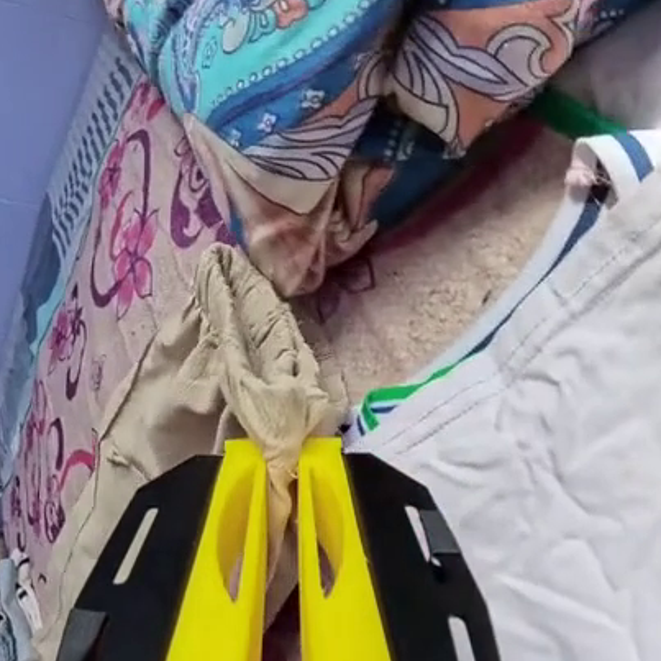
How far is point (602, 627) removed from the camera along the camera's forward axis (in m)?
0.126

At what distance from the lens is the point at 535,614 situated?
0.144 metres

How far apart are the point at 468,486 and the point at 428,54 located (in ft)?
0.556

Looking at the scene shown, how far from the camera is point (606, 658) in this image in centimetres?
12.1

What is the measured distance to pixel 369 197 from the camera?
0.233 meters

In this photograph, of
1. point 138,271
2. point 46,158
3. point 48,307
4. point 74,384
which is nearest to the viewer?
point 138,271

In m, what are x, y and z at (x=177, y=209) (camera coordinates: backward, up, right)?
(-0.477, 0.134, -0.158)

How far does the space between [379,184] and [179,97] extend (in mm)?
150

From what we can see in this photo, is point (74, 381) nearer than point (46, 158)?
Yes

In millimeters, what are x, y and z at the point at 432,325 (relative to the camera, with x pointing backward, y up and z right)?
(-236, 4, 52)

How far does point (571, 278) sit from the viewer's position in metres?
0.160

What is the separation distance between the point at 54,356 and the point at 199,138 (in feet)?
2.609

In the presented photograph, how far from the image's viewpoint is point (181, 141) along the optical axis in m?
0.480

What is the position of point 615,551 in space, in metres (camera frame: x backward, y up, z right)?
(-0.133, -0.070, 0.103)

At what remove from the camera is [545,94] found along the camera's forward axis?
204 mm

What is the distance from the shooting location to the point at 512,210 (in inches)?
8.34

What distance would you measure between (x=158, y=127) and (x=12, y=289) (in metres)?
1.284

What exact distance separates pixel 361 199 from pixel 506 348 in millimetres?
105

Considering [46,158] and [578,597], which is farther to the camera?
[46,158]

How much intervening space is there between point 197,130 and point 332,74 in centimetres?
10.7

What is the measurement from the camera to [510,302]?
202mm

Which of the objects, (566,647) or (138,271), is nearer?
(566,647)

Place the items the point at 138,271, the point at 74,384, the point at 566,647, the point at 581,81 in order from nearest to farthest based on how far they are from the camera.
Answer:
1. the point at 566,647
2. the point at 581,81
3. the point at 138,271
4. the point at 74,384
